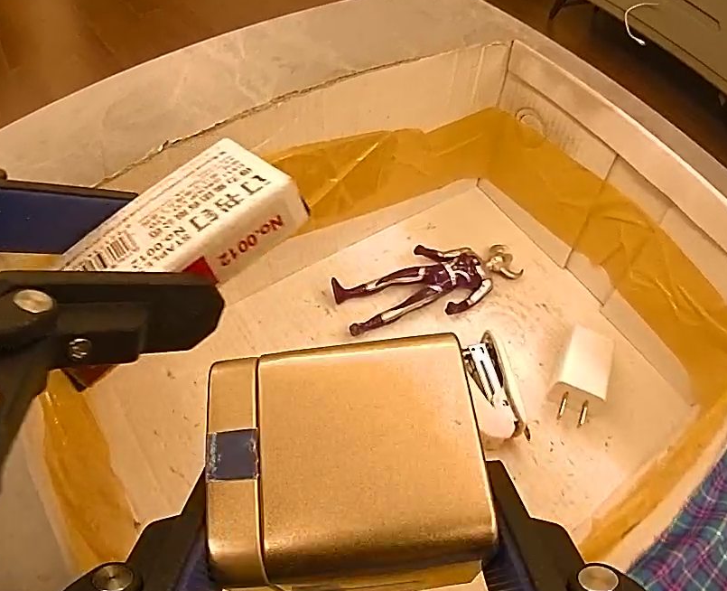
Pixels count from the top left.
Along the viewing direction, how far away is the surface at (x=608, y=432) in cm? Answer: I'd estimate 28.5 centimetres.
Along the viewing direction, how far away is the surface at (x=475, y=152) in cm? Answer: I'd estimate 35.7 centimetres.
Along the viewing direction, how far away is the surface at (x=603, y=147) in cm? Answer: I'd estimate 28.1 centimetres.
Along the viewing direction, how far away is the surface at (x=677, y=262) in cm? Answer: I'd estimate 26.9 centimetres.
